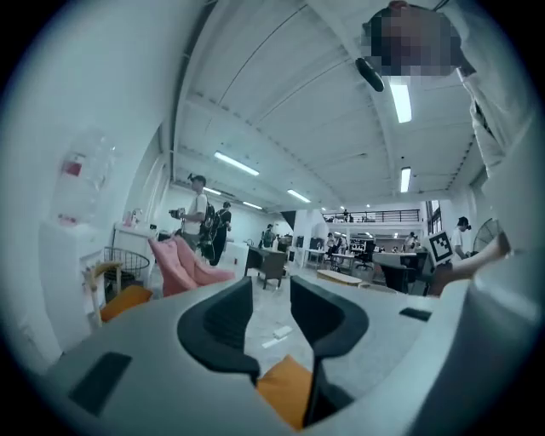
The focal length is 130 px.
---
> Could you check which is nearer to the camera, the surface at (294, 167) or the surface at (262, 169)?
the surface at (294, 167)
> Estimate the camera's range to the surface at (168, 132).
1.90 m
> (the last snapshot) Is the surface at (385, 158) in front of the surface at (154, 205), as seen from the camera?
yes
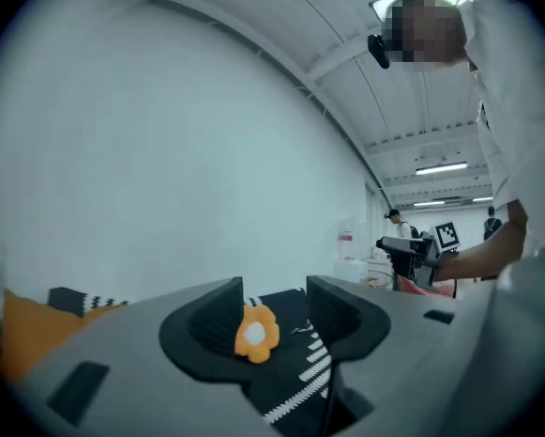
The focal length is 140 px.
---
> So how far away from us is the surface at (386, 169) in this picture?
2.88 m
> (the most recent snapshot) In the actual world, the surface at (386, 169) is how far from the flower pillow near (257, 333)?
4.14 m
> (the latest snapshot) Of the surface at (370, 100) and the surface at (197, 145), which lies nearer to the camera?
the surface at (197, 145)
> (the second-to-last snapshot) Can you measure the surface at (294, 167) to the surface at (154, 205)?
4.17 m
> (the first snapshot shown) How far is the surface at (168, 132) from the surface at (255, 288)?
3.56 m
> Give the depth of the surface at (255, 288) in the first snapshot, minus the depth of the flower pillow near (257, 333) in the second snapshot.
1.60 m
